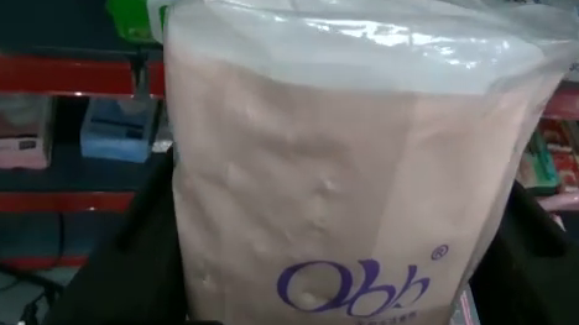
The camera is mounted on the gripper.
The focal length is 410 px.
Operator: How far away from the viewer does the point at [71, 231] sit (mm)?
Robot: It's about 1056 millimetres away.
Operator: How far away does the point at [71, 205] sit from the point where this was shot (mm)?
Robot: Roughly 753 millimetres from the viewpoint.
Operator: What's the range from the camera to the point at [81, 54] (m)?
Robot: 0.384 metres from the camera.
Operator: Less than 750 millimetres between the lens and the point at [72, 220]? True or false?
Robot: false
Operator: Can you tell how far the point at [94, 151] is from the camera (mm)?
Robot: Looks like 744 millimetres.
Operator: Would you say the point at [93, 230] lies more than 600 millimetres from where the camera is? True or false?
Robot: true
